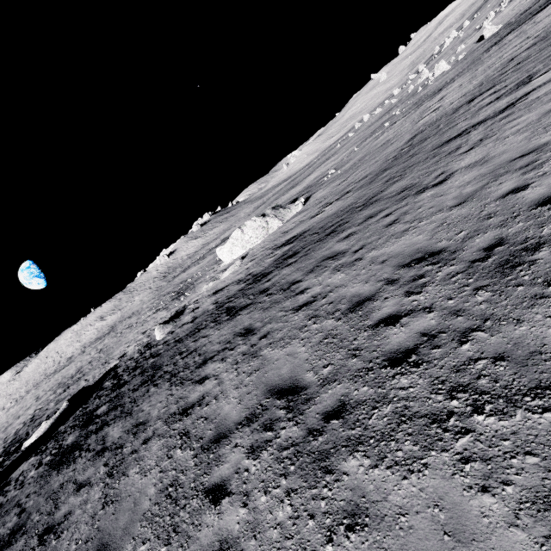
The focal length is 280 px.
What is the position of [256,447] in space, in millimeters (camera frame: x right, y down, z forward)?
(-316, 2932, 4703)

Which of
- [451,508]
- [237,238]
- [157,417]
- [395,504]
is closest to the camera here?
[451,508]

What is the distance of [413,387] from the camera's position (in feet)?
12.2

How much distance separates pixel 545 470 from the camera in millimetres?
2289

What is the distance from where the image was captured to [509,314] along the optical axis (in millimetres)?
3680

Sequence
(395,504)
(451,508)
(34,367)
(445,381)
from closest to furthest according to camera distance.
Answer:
1. (451,508)
2. (395,504)
3. (445,381)
4. (34,367)

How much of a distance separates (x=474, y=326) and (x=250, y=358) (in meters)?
5.25

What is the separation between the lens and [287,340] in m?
7.06

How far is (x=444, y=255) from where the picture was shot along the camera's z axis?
5727mm

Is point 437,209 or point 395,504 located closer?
point 395,504

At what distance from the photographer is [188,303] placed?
22625mm

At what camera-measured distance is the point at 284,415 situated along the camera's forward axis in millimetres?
4910

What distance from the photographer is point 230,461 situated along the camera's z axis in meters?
4.84

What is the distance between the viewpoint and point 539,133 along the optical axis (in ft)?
24.0

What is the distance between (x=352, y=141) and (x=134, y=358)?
1754 inches

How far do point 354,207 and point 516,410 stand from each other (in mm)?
12073

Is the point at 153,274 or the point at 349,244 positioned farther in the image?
the point at 153,274

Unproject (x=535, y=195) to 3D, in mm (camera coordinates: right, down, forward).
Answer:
(5086, -1577, 5398)

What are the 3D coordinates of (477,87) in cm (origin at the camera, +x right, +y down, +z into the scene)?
(1179, -1099, 1609)

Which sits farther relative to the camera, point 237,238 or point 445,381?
point 237,238

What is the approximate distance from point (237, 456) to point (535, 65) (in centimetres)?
1853

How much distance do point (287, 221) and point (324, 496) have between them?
2256 centimetres

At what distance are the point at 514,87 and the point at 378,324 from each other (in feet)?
44.1
